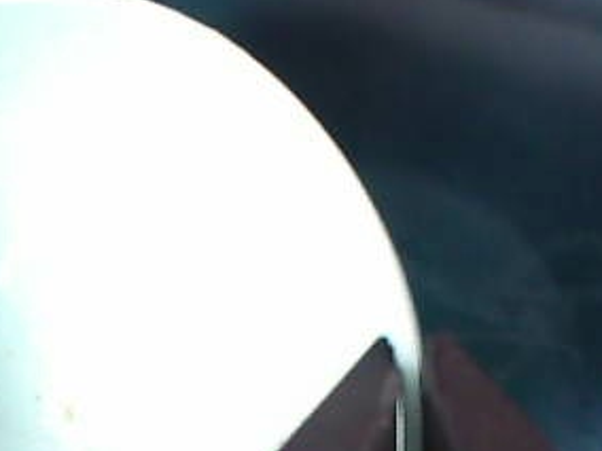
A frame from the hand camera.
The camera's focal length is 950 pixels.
What's the depth of the bowl at pixel (34,333) in this frame in meters? 0.187 m.
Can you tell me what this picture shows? A close, blurry view of a large round white dish against a dark background, with dark gripper tips at the bottom edge.
In this picture, how far from the camera is the surface at (439,244) in meters? 0.207 m.
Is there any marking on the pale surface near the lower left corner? Yes, there are a few small brownish specks on it.
How far off is the surface at (463,314) from whoever took this picture in meters? 0.204 m.
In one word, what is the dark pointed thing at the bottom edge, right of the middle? Gripper
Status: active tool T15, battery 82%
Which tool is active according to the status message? The active tool is T15.
